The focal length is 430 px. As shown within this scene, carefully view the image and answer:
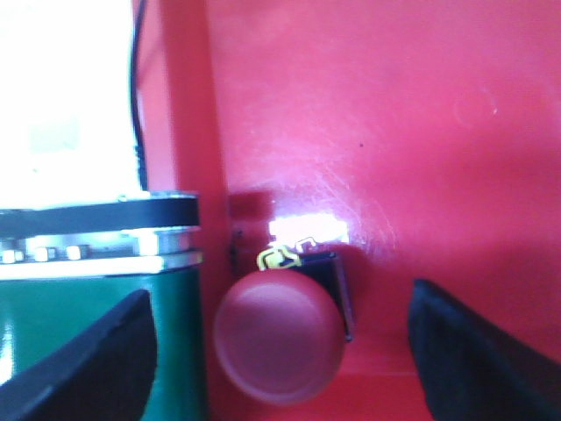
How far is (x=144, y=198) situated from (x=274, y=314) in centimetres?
5.6

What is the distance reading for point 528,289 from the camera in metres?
0.177

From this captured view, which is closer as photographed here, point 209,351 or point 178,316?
point 178,316

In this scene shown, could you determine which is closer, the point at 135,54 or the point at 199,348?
the point at 199,348

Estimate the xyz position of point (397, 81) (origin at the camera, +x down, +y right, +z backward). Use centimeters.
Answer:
(-5.2, 5.2, -19.0)

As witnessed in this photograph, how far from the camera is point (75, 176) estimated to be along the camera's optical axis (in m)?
0.228

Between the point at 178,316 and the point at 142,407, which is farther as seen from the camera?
the point at 178,316

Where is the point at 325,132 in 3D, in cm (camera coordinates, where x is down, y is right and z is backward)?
(-3.1, 2.2, -19.6)

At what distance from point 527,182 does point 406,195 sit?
4.7 centimetres

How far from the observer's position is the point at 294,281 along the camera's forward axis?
12.3 cm

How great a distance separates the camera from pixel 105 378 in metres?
0.085

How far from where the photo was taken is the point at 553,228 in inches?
6.90

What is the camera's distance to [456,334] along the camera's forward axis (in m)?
0.088

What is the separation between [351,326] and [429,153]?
0.081 metres

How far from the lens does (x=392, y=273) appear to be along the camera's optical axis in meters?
0.189

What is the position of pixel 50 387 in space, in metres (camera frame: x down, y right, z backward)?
(0.030, -0.037, -0.071)

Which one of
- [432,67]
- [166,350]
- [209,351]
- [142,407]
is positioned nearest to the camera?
[142,407]

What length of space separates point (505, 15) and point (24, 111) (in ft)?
0.787

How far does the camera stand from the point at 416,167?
187mm

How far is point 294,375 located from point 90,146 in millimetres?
166

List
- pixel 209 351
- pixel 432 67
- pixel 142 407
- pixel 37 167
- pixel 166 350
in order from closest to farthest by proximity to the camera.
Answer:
pixel 142 407 < pixel 166 350 < pixel 209 351 < pixel 432 67 < pixel 37 167

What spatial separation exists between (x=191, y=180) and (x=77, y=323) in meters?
0.072

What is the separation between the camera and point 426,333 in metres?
0.103
